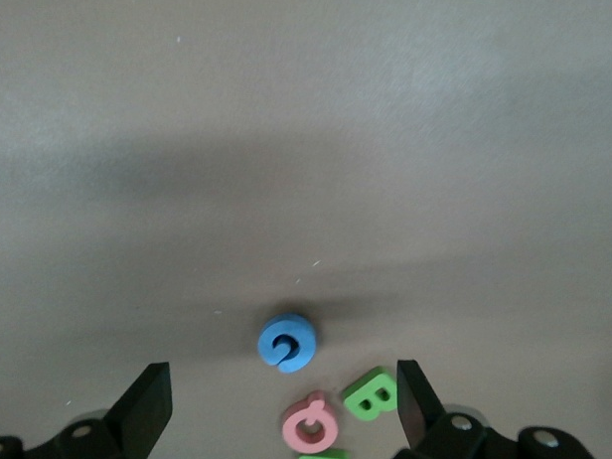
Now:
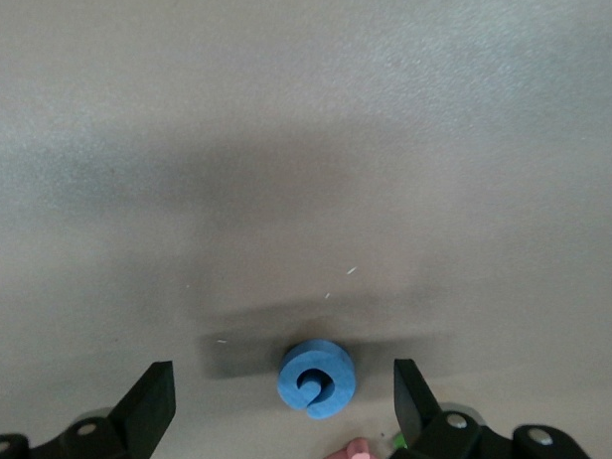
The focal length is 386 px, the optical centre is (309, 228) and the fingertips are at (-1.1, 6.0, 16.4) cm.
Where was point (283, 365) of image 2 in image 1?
[263, 330]
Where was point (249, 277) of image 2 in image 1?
[240, 263]
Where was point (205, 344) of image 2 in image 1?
[203, 314]
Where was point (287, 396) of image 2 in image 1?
[265, 354]
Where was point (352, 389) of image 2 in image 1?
[313, 351]
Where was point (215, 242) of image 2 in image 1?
[213, 234]
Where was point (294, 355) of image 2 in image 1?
[271, 323]
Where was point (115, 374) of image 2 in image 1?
[134, 333]
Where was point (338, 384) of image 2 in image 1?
[302, 347]
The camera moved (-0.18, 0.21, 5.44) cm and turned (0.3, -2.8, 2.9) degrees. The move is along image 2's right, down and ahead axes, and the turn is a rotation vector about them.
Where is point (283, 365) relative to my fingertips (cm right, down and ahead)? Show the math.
Match in image 1: (263, 330)
Lens distortion: small
Without the rotation = (263, 330) rotated by (-0.3, 2.8, -2.9) degrees = (287, 333)
Parallax in y = 333 - 365 = -32 px
Pixels from centre = 333 - 228 = 105 px
Depth = (focal length * move down - pixels from centre * move ahead) / parallax = (386 * 0.21 - 105 * 5.44) / (-32) = (81.06 - 571.2) / (-32) = -490.14 / (-32) = 15.3 cm
Right of the camera = (x - centre x) * depth / focal length = (283 - 309) * 15.3 / 386 = -1.0 cm
Down from the camera = (y - centre y) * depth / focal length = (365 - 228) * 15.3 / 386 = 5.4 cm
Offset = (right, down, depth) - fingertips = (-1.0, 5.4, 15.3) - (-1.1, 6.0, 16.4) = (0.1, -0.6, -1.1) cm
Between the fingers? yes
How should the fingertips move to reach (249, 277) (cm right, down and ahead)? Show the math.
Match in image 1: (240, 263)
Lens distortion: small
Without the rotation = (240, 263) rotated by (-0.3, 2.8, -2.9) degrees = (261, 268)
Parallax in x = 261 - 249 = 12 px
Pixels from centre = 261 - 309 = -48 px
Depth = (focal length * move right - pixels from centre * move ahead) / parallax = (386 * (-0.18) - (-48) * 5.44) / 12 = (-69.48 - (-261.12)) / 12 = 191.64 / 12 = 16.0 cm
Right of the camera = (x - centre x) * depth / focal length = (249 - 309) * 16.0 / 386 = -2.5 cm
Down from the camera = (y - centre y) * depth / focal length = (277 - 228) * 16.0 / 386 = 2.0 cm
Offset = (right, down, depth) - fingertips = (-2.5, 2.0, 16.0) - (-1.1, 6.0, 16.4) = (-1.4, -4.0, -0.4) cm
Between the fingers? no
